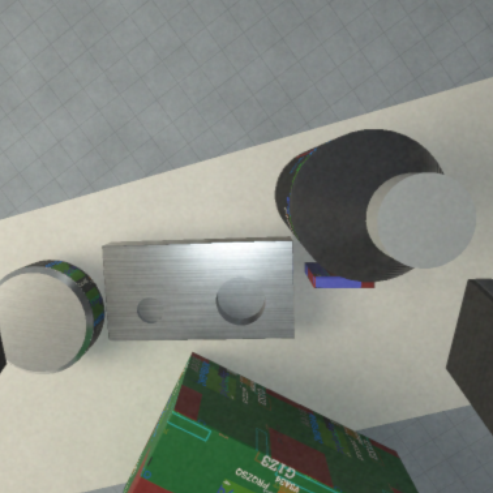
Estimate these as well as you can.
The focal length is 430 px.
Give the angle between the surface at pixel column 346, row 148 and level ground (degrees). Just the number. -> 62
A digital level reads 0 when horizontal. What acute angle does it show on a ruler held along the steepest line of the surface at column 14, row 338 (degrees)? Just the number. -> 0
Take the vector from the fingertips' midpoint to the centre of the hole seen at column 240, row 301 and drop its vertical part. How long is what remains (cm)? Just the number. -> 6.4
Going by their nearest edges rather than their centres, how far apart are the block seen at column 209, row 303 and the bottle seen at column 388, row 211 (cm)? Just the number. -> 0.5
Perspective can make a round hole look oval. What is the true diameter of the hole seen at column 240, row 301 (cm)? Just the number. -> 3.8
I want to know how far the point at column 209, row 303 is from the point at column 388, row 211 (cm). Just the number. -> 21.4
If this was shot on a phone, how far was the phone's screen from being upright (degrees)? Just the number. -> 81
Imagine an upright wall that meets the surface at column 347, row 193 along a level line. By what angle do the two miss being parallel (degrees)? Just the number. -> 28
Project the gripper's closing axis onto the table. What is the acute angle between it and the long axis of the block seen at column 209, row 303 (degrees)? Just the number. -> 3
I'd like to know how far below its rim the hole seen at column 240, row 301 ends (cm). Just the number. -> 1.6
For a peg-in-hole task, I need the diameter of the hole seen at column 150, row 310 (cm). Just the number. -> 2.1
